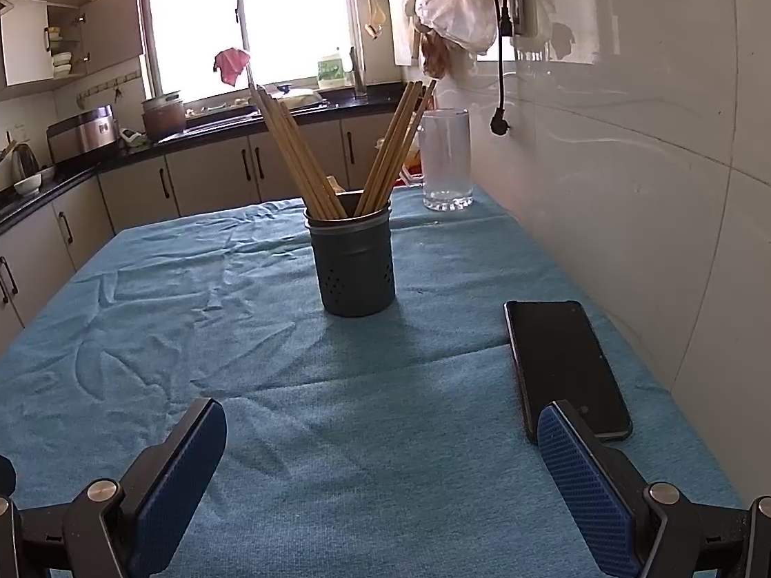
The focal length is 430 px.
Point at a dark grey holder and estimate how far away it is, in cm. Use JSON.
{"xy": [352, 252], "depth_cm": 37.3}
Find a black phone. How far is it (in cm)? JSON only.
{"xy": [559, 357], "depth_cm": 30.8}
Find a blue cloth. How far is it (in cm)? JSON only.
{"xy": [383, 525], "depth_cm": 21.1}
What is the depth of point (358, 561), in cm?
19.1
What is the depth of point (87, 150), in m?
1.424
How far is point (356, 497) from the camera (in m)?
0.230
